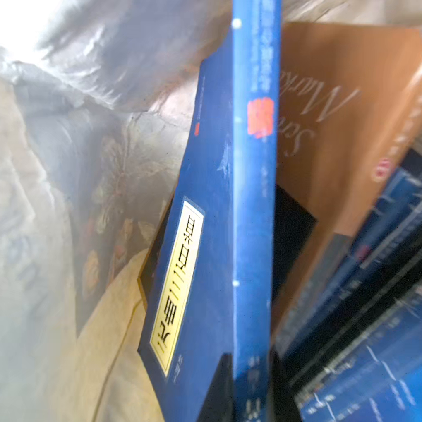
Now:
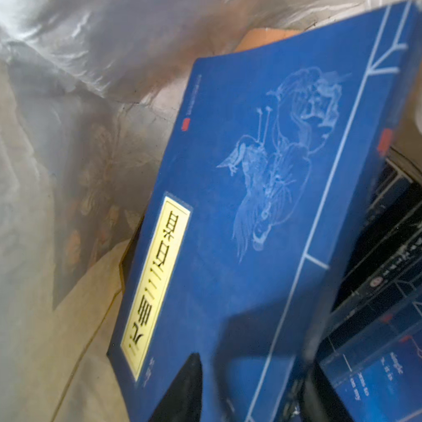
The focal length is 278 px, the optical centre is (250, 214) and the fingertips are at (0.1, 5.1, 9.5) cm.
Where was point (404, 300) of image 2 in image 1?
out of view
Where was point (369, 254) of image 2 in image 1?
[416, 261]
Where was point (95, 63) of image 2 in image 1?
[106, 77]
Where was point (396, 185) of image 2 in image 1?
out of view
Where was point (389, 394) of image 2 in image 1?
out of view
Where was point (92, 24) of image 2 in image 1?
[106, 39]
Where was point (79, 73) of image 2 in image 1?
[89, 88]
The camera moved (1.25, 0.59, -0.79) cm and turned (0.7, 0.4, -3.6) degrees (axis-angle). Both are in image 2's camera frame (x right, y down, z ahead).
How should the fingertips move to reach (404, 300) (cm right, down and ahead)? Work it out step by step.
Match in image 1: out of view, so can't triangulate
Depth ≈ 14.0 cm
Right of the camera ≈ 7.8 cm
Down from the camera ≈ 4.1 cm
Offset = (right, down, depth) - fingertips = (7.8, 4.1, 14.0) - (0.1, 5.1, 9.5) = (7.7, -1.0, 4.5) cm
Between the fingers? no
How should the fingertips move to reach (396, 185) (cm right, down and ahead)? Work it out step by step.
Match in image 1: out of view, so can't triangulate
Depth ≈ 12.6 cm
Right of the camera = (x - centre x) * depth / focal length = (396 - 250) * 12.6 / 278 = 6.6 cm
Down from the camera = (y - centre y) * depth / focal length = (185 - 214) * 12.6 / 278 = -1.3 cm
Offset = (right, down, depth) - fingertips = (6.6, -1.3, 12.6) - (0.1, 5.1, 9.5) = (6.5, -6.4, 3.1) cm
Between the fingers? no
